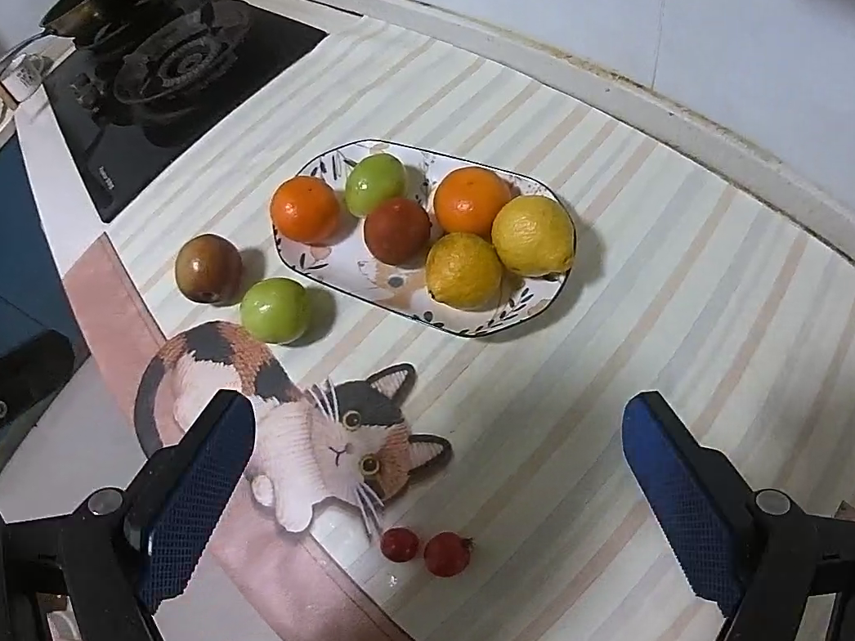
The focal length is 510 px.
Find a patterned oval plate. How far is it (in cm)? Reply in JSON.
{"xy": [342, 265], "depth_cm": 44.7}
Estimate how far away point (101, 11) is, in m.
0.731
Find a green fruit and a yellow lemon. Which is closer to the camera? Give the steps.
Green fruit: pixel (378, 177), depth ≈ 43.2 cm
Yellow lemon: pixel (532, 231), depth ≈ 36.3 cm
Comparison: 36.3 < 43.2
Answer: yellow lemon
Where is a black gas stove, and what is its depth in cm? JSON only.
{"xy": [142, 87], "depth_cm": 65.9}
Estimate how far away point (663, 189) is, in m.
0.442
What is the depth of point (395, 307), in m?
0.398
